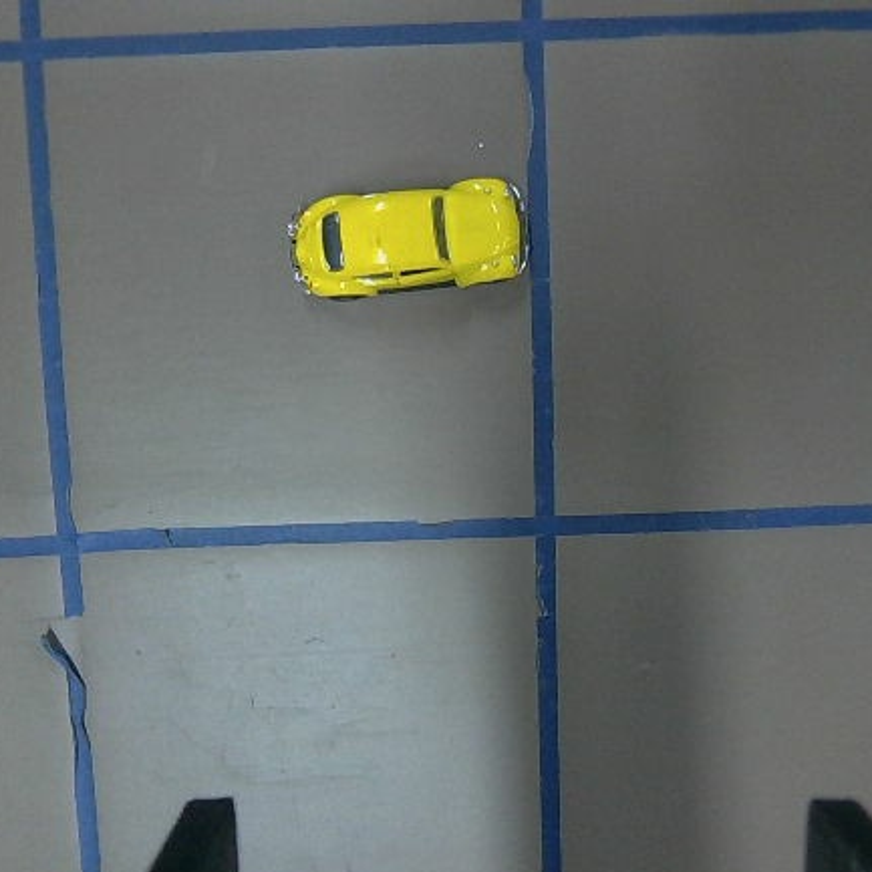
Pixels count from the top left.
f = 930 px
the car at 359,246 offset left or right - 5.2 cm left.
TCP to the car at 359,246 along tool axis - 27.7 cm.
